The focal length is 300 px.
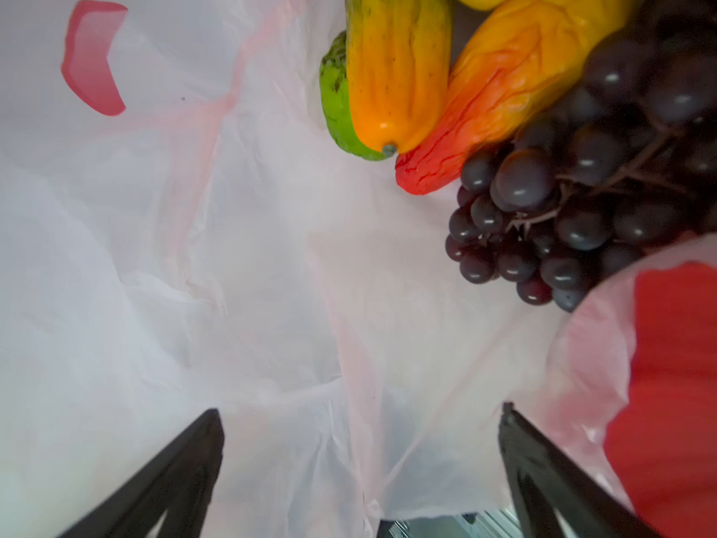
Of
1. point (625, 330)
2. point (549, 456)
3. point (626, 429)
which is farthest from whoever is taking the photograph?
point (626, 429)

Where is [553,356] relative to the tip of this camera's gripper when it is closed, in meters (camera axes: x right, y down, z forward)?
(0.087, -0.011, 0.037)

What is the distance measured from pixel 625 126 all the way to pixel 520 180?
3.4 centimetres

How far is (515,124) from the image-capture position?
123mm

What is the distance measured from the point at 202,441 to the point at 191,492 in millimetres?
12

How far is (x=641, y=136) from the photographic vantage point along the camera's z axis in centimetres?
9.8

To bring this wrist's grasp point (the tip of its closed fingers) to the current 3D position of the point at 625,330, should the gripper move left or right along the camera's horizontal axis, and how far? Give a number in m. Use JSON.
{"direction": "right", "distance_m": 0.086}

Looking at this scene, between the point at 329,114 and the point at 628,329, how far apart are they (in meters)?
0.17

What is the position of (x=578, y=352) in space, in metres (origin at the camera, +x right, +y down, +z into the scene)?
(0.086, 0.030, 0.119)

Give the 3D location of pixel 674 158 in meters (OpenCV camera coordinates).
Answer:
(0.098, -0.032, 0.093)

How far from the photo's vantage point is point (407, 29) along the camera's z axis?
113mm

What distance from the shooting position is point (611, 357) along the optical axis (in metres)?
0.10

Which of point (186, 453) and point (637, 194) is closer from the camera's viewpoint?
point (186, 453)

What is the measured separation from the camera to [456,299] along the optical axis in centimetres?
19.0

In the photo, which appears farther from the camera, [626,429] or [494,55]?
[626,429]

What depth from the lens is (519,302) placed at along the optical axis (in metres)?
0.17

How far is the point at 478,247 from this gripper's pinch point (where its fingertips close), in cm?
10.7

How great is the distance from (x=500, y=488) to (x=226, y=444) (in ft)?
0.75

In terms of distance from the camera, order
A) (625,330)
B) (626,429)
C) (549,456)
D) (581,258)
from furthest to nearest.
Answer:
(626,429)
(581,258)
(625,330)
(549,456)

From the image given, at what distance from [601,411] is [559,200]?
75mm

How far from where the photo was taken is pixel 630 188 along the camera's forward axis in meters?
0.11

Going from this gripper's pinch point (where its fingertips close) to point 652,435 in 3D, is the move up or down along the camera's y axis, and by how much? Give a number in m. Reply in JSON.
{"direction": "down", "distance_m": 0.029}

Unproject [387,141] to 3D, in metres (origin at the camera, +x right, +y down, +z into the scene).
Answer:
(0.012, -0.051, 0.127)

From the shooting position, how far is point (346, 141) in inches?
7.13

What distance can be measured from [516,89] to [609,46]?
3.2cm

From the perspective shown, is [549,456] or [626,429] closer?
[549,456]

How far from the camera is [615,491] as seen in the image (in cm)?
10.7
